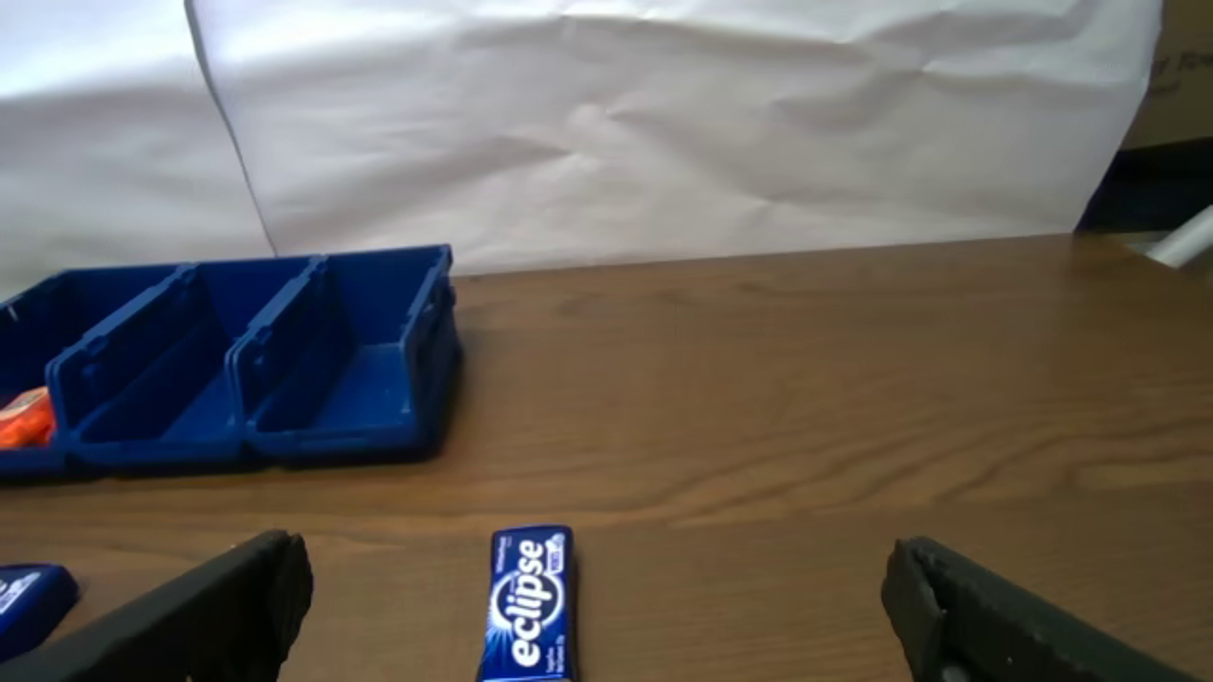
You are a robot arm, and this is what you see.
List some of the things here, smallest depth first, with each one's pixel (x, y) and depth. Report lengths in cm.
blue eclipse mint tin: [529, 624]; 25.2 cm
blue plastic bin: [148, 385]; 40.1 cm
blue plastic bin: [40, 323]; 43.2 cm
dark blue object: [215, 364]; 46.9 cm
blue plastic bin: [359, 355]; 49.0 cm
white cylindrical object: [1193, 237]; 56.5 cm

